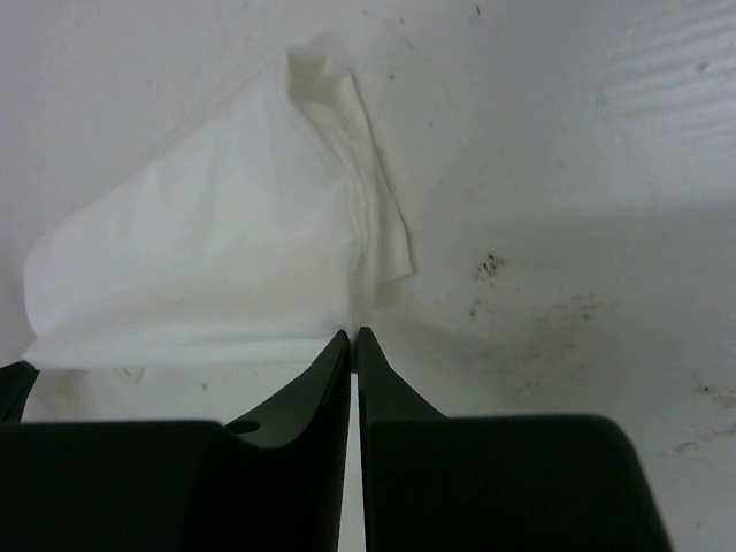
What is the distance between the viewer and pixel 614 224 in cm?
12.6

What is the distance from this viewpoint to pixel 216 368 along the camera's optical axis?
262mm

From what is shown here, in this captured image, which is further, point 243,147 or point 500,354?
point 243,147

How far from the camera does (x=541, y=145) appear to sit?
134 mm

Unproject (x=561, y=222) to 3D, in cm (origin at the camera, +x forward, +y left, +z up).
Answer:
(13.4, -5.7, 1.7)

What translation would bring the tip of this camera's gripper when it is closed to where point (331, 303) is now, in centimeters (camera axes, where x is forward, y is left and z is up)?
(3.7, 1.1, 1.0)

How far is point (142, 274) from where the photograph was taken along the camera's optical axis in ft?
0.86

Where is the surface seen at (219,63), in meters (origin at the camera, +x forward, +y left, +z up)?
(0.213, 0.072, 0.103)

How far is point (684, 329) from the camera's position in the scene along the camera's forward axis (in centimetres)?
12.0

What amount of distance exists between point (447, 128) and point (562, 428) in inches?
5.23

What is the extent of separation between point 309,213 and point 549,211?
9.3 cm

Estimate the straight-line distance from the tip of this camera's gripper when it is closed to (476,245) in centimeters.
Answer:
5.1

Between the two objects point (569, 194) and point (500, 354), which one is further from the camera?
point (500, 354)

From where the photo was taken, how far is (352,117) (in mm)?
170

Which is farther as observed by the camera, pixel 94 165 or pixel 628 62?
pixel 94 165

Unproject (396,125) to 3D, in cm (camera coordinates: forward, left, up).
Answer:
(16.2, -0.9, 5.5)

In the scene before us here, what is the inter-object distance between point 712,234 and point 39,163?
0.45 m

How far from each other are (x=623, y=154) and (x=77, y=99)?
0.34 m

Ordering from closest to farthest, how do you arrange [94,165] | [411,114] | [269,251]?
[411,114]
[269,251]
[94,165]

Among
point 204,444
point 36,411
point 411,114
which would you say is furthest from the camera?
point 36,411

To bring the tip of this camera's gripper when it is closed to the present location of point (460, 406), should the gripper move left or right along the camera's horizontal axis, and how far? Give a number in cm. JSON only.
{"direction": "right", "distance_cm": 3.9}

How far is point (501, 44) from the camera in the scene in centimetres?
13.5

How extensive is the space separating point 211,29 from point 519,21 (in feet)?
0.49

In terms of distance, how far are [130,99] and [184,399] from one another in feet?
0.62

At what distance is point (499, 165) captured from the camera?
0.14 m

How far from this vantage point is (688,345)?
0.12m

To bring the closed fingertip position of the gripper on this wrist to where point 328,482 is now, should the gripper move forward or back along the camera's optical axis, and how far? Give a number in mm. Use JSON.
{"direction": "back", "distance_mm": 74}
